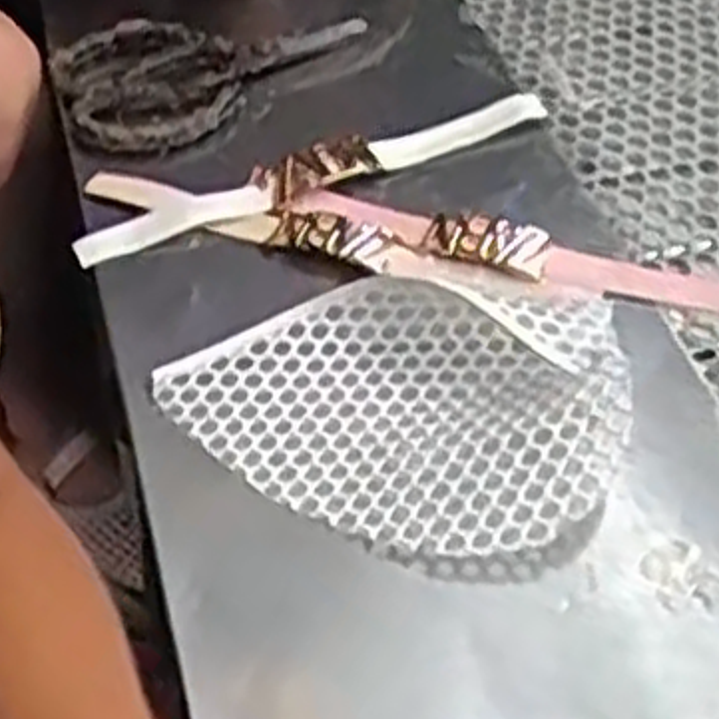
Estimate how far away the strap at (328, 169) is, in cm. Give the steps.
Opposite edges: (72, 244), (540, 99)
Physical size ≈ 25.1 cm
Size in pixels = √((540 − 72)² + (244 − 99)²) = 490 px
Focal length ≈ 1300 px
Distance = focal length × physical size ÷ size in pixels = 1300 × 25.1 ÷ 490 = 66.6 cm
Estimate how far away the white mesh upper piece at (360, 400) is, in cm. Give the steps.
Opposite edges: (149, 388), (627, 440)
Physical size ≈ 20.3 cm
Size in pixels = √((627 − 149)² + (440 − 388)²) = 481 px
Distance = focal length × physical size ÷ size in pixels = 1300 × 20.3 ÷ 481 = 54.9 cm
